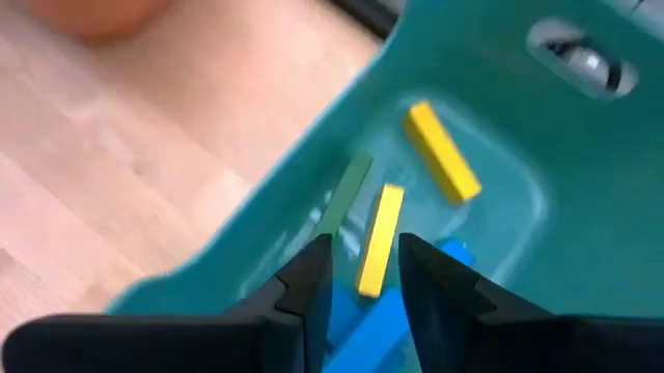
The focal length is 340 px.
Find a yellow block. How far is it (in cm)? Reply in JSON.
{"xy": [430, 138], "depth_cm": 23.7}
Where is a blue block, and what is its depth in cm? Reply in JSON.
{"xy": [358, 356], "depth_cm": 19.8}
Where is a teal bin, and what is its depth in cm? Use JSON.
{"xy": [558, 139], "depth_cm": 22.8}
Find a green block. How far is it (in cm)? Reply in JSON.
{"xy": [356, 171], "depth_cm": 22.7}
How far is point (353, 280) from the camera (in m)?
0.237
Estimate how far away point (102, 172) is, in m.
0.243
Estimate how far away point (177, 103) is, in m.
0.257
